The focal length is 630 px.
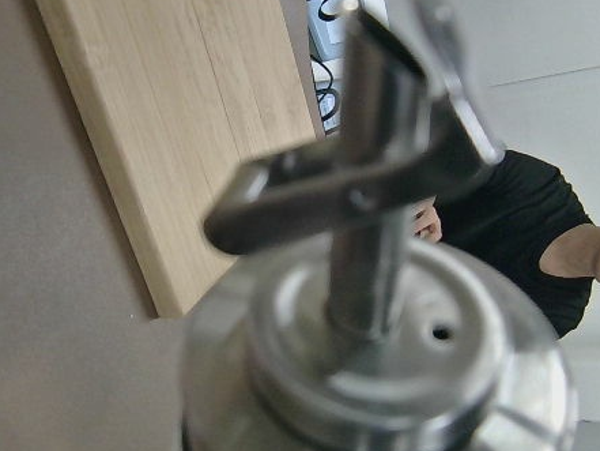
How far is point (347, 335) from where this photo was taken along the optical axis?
13.3 cm

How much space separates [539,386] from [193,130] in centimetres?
27.6

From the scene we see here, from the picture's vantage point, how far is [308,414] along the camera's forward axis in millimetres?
123

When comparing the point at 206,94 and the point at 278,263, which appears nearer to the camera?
the point at 278,263

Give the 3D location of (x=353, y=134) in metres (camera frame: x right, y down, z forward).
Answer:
(0.010, -0.016, 0.113)

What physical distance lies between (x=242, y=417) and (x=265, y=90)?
0.355 meters

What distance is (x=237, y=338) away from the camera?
139mm

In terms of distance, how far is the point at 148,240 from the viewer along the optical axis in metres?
0.328

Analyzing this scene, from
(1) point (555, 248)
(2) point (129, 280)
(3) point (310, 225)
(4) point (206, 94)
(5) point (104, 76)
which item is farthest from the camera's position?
(1) point (555, 248)

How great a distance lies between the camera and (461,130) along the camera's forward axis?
10.6 centimetres

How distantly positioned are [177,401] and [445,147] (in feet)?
0.940

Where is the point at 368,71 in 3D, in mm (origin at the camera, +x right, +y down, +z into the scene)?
(11, -26, 107)

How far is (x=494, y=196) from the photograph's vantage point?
147.3cm

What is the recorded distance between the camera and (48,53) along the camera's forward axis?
0.293m

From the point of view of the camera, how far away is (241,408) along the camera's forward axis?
130 millimetres

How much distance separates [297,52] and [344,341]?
0.439 metres

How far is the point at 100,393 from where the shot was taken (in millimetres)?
303

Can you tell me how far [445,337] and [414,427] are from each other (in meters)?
0.025

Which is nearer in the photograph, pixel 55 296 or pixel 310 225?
pixel 310 225

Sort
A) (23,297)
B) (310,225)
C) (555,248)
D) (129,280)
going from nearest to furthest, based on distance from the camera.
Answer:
1. (310,225)
2. (23,297)
3. (129,280)
4. (555,248)

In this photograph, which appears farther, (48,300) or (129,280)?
(129,280)

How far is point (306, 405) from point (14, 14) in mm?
239

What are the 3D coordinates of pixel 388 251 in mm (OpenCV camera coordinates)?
(17, 5, 122)
